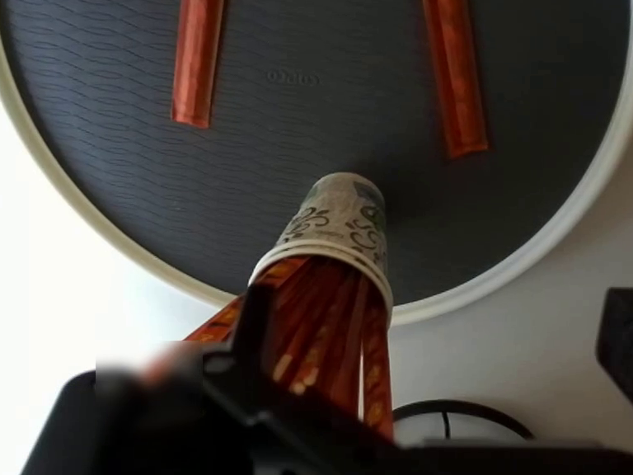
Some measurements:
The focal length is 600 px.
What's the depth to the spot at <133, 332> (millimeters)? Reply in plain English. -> Looks like 604 mm.
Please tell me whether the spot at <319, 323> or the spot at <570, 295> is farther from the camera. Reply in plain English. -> The spot at <570, 295> sits farther back.
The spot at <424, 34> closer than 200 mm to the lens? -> no
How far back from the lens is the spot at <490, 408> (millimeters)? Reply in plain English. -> Depth: 580 mm.
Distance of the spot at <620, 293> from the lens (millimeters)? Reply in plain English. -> Approximately 148 mm.
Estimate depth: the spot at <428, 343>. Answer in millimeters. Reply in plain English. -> Looks like 546 mm.
